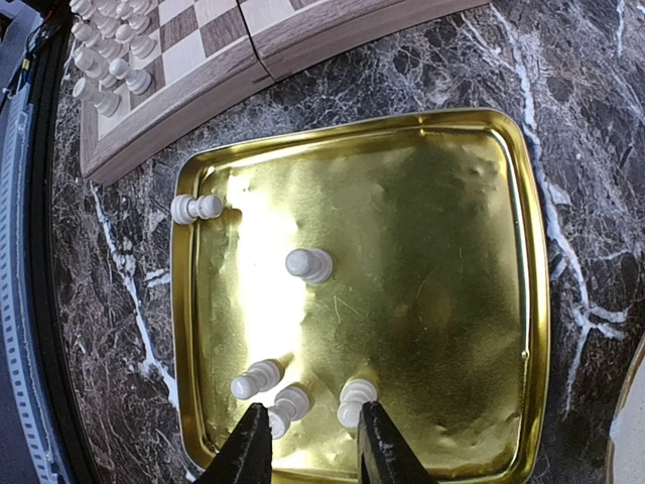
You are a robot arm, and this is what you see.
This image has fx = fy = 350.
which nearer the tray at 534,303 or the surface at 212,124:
The tray at 534,303.
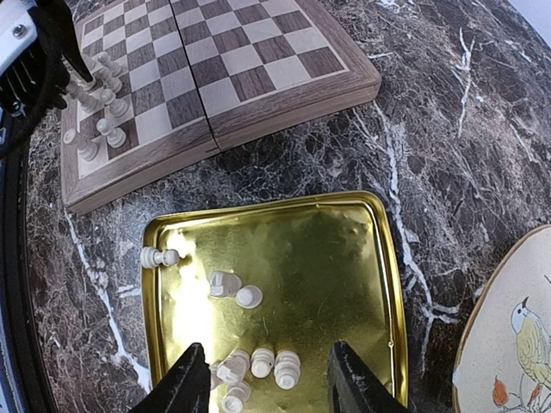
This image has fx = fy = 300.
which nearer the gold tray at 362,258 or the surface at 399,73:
The gold tray at 362,258.
